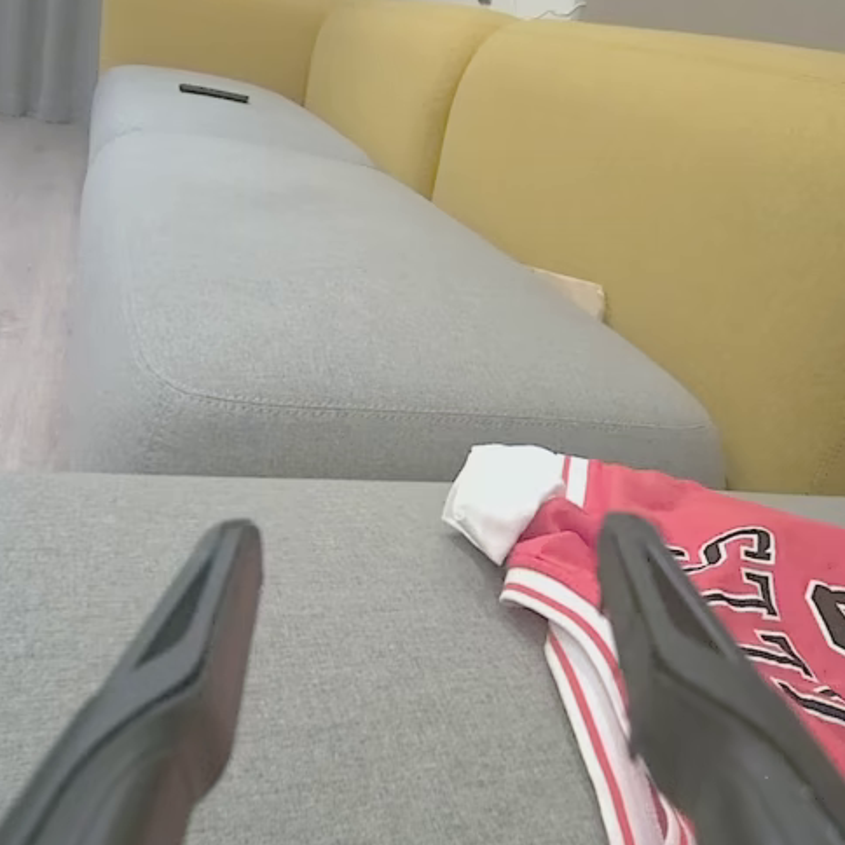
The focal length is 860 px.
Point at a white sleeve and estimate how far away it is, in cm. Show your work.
Position in the image: (512, 472)
Endpoints: (468, 459), (534, 513)
Apparent size = √((534 − 468)² + (513 − 459)²) = 85 px
Real size ≈ 3.9 cm
Distance from the camera = focal length × real size / apparent size = 860 × 3.9 / 85 = 39.5 cm
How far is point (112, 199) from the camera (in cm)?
108.2
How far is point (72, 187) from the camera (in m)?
2.454
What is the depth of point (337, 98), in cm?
230.9
